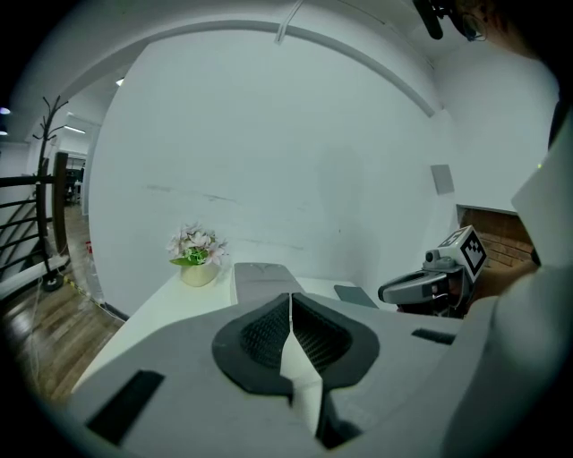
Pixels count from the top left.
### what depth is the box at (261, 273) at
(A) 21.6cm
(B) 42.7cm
B

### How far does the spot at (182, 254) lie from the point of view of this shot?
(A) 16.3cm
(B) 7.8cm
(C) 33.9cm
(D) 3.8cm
C

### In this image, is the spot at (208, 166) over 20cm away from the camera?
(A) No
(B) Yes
B

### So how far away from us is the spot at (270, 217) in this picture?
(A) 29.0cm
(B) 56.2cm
B

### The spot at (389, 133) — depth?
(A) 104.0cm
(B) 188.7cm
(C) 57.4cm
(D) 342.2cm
C

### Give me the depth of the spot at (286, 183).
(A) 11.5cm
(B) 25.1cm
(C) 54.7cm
C

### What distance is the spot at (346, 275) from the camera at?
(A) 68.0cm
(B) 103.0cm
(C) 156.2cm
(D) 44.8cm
A

